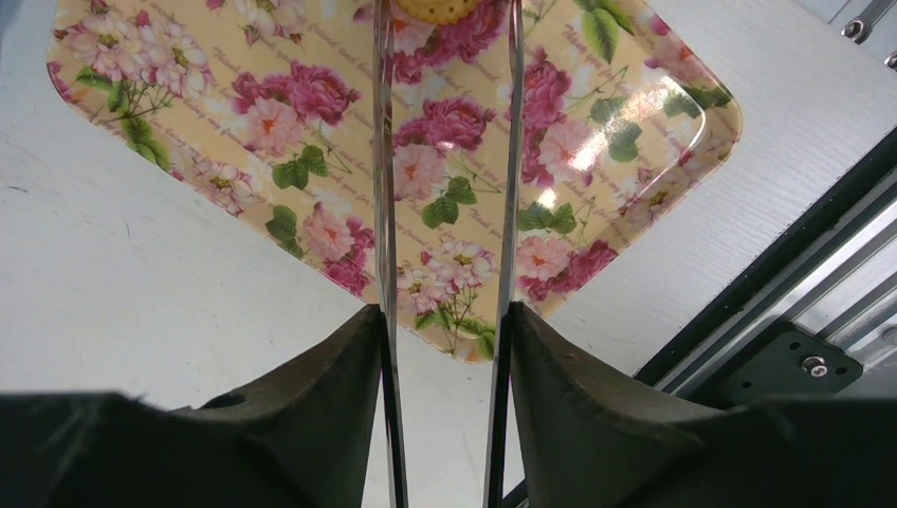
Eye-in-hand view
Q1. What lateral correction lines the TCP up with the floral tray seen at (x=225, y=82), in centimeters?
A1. The horizontal offset in the image from the tool tip to the floral tray seen at (x=225, y=82) is 11.6 centimeters left.

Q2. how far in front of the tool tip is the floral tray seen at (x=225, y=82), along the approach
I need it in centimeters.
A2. To be level with the floral tray seen at (x=225, y=82), the gripper must still advance 14.1 centimeters.

